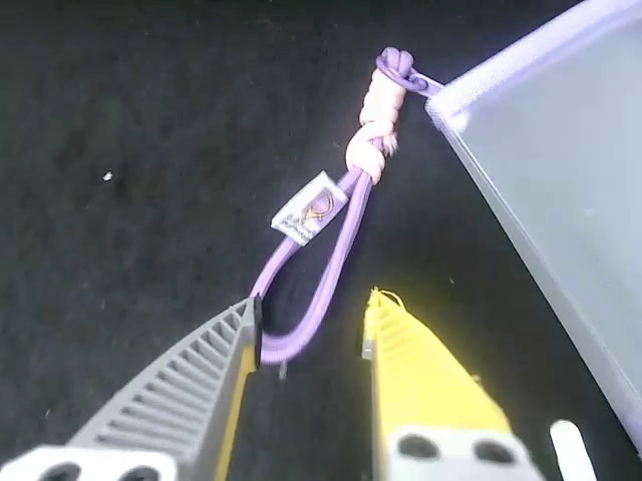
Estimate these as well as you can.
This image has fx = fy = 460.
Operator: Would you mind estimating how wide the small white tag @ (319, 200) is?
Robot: ~1.9 cm.
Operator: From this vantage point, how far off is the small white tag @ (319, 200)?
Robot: ~19.7 cm.
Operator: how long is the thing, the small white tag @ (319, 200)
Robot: ~3.1 cm.
